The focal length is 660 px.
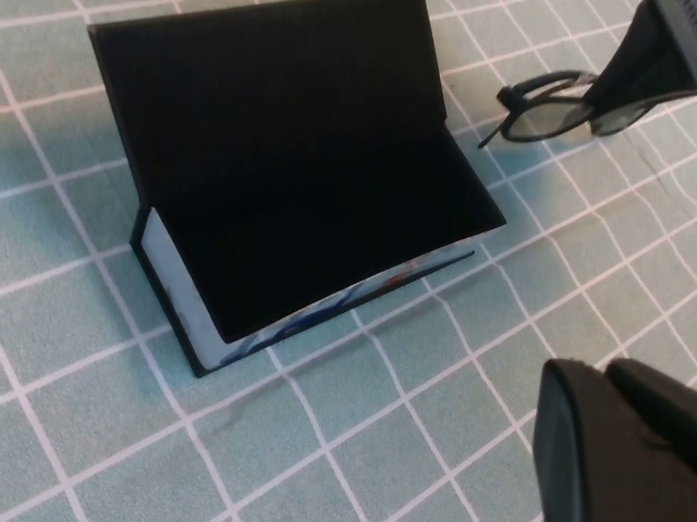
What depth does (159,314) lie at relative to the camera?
0.280 m

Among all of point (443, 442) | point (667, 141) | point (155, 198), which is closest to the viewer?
point (155, 198)

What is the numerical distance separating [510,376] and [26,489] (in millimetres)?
220

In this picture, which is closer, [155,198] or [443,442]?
[155,198]

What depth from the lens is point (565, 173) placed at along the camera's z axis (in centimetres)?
41.2

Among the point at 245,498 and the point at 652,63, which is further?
the point at 652,63

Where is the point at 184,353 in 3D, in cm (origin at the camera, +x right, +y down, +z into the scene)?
(-6.7, 3.5, 27.6)

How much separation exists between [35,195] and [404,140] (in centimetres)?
16.5

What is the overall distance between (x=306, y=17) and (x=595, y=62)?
0.910 feet

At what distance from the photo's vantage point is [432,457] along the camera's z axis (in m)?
0.298

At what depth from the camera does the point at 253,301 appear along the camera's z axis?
0.819ft

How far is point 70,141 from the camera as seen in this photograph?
0.972 ft

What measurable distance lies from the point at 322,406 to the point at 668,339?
22.0cm

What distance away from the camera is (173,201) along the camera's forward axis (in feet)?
0.808

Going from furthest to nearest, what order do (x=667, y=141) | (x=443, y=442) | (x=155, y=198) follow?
(x=667, y=141), (x=443, y=442), (x=155, y=198)

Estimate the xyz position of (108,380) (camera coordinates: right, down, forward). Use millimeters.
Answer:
(-93, 43, 261)

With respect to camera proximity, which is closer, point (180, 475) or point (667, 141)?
point (180, 475)

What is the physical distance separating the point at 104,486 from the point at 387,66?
0.213m

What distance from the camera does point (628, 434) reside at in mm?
86

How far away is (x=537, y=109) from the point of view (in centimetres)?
38.2

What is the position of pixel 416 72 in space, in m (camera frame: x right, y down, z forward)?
(0.034, -0.094, 0.312)

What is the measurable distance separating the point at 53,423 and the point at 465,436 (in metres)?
0.177

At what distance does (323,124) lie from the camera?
0.283 metres
